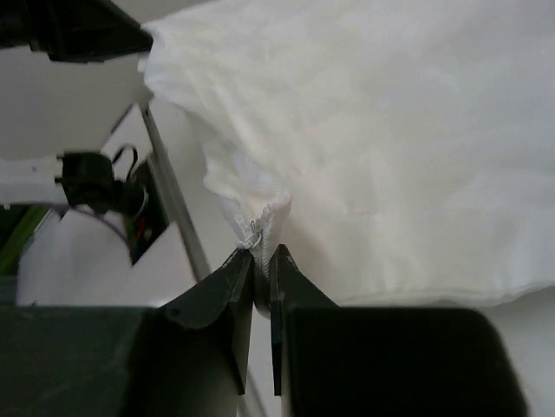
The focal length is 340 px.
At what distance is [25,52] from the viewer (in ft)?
2.056

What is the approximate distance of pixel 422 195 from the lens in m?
0.298

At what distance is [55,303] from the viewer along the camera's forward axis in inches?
29.48

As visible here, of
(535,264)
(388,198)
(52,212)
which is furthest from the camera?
(52,212)

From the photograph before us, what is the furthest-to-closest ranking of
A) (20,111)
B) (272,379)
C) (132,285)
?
1. (20,111)
2. (132,285)
3. (272,379)

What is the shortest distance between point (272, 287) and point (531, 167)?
26.8cm

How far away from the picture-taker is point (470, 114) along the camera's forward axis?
0.989 feet

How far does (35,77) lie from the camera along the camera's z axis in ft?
2.182

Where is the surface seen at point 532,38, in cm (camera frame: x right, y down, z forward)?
(22.4, -15.4, 29.6)

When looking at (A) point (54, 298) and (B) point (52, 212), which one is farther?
(B) point (52, 212)

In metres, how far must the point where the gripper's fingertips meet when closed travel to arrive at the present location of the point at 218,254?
0.346

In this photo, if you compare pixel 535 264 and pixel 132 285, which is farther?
pixel 132 285

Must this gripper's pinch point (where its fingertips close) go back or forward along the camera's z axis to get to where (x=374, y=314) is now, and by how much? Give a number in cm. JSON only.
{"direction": "back", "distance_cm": 11.5}

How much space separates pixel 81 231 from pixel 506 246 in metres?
0.813

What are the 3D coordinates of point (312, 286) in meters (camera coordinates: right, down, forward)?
(0.010, 0.020, 0.095)

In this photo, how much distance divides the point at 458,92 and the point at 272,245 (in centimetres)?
27.7

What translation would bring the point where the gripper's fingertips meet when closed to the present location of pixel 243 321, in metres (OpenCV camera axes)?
(-0.004, 0.014, -0.053)

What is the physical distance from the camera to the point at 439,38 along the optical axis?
32.4 cm

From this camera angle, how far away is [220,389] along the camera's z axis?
69 millimetres

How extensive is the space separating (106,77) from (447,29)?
2.229 ft

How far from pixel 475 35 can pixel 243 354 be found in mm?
359

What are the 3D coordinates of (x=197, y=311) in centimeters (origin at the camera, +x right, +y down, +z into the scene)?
(-1.8, 2.2, 7.6)

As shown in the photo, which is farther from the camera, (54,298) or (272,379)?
(54,298)

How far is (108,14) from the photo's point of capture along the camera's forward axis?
0.321 metres

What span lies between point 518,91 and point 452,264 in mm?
164

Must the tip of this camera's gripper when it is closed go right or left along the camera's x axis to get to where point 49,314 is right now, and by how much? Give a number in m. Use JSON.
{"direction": "left", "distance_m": 0.017}

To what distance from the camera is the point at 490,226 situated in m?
0.260
